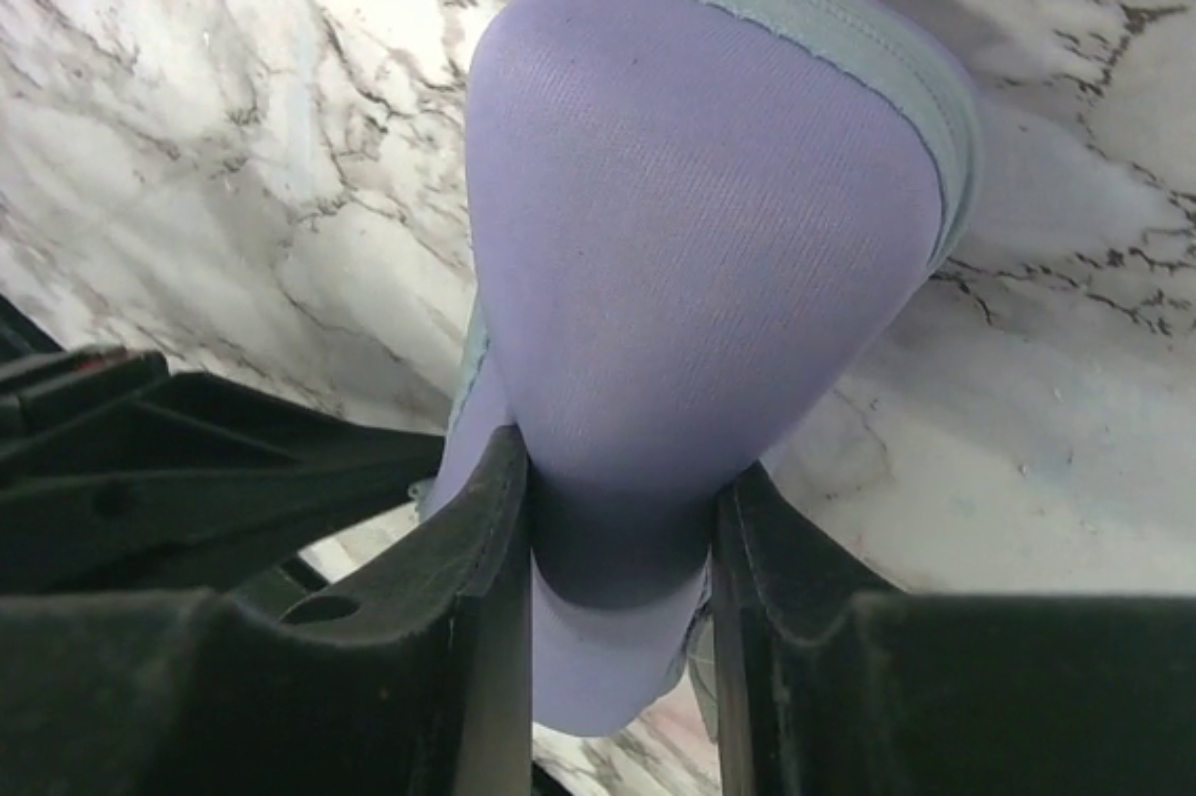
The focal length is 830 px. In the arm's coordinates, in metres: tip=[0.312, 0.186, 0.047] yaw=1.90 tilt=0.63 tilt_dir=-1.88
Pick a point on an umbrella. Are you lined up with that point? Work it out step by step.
Umbrella: pixel (700, 228)
Spot straight below the gripper: (731, 356)
Error right in the image ≈ 0.023 m (measured in the arm's xy plane; from this camera angle, the point appears left of the landing spot)
Error up in the image ≈ 0.054 m
Image right, in the arm's axes = (cos(yaw), sin(yaw)) = (cos(1.90), sin(1.90)) = (-0.323, 0.946)
Image up, in the arm's axes = (-sin(yaw), cos(yaw)) = (-0.946, -0.323)
Move = error right × image right + error up × image up = 0.023 × (-0.323, 0.946) + 0.054 × (-0.946, -0.323) = (-0.059, 0.004) m
Goal = tip + move = (0.312, 0.186) + (-0.059, 0.004) = (0.253, 0.190) m
Distance to move = √((-0.059)² + 0.004²) = 0.059 m
Lined up (within 0.02 m)? 0.059 ≥ 0.02, so no
